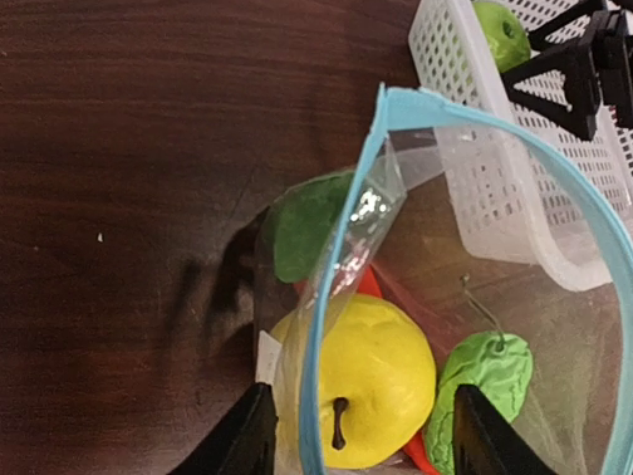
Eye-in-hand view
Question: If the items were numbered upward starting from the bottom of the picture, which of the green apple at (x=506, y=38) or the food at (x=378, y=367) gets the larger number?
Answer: the green apple

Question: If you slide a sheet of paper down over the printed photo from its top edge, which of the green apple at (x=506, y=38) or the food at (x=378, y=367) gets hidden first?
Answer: the green apple

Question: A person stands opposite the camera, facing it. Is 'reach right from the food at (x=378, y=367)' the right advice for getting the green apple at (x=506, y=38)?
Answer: no

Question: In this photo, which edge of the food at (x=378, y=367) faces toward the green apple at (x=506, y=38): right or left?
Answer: right

